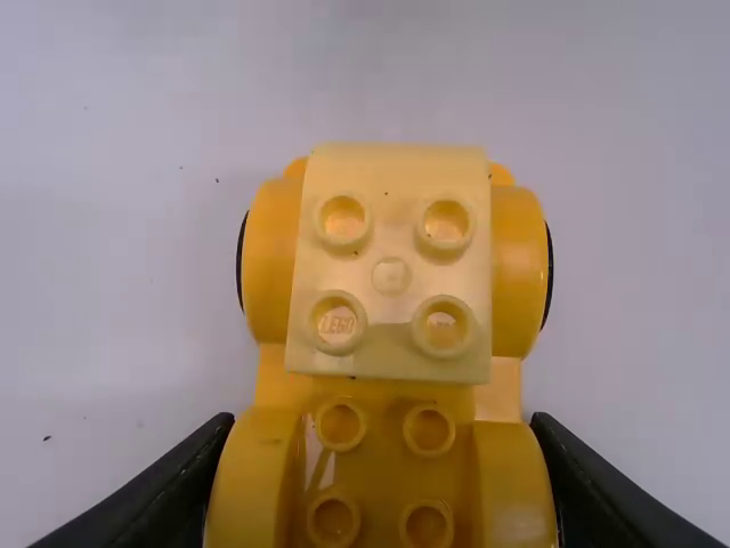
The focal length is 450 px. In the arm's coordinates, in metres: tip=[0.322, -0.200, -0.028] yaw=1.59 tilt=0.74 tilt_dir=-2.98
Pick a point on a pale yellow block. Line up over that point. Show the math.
Pale yellow block: at (390, 277)
Where the gripper would land: (377, 440)
Gap right in the image ≈ 0.006 m
Gap up in the image ≈ 0.026 m
Image right, in the arm's axes = (cos(yaw), sin(yaw)) = (cos(1.59), sin(1.59)) = (-0.019, 1.000)
Image up, in the arm's axes = (-sin(yaw), cos(yaw)) = (-1.000, -0.019)
Move = gap right * image right + gap up * image up = 0.006 * (-0.019, 1.000) + 0.026 * (-1.000, -0.019) = (-0.026, 0.006) m
Target = tip + move = (0.322, -0.200) + (-0.026, 0.006) = (0.296, -0.194) m
Length of the move = sqrt((-0.026)^2 + 0.006^2) = 0.027 m
Lined up before the move (within 0.02 m)? 0.027 >= 0.02, so no
